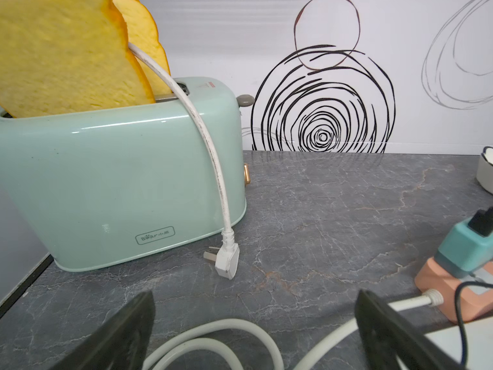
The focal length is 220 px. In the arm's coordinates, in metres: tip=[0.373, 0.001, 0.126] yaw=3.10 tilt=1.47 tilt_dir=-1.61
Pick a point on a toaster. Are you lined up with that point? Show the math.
Toaster: at (106, 178)
Where the gripper would land if it went straight down: below the picture
Gap right in the picture ≈ -0.127 m
Gap up in the picture ≈ 0.105 m
Picture right, in the arm's axes = (cos(yaw), sin(yaw)) = (cos(3.10), sin(3.10)) = (-0.999, 0.042)
Picture up, in the arm's axes = (-sin(yaw), cos(yaw)) = (-0.042, -0.999)
Move = gap right * picture right + gap up * picture up = -0.127 * (-0.999, 0.042) + 0.105 * (-0.042, -0.999) = (0.122, -0.110) m
Target = tip + move = (0.373, 0.001) + (0.122, -0.110) = (0.495, -0.109) m
Length of the move = sqrt(0.122^2 + (-0.110)^2) = 0.164 m
Lined up (within 0.02 m)? 0.164 >= 0.02, so no
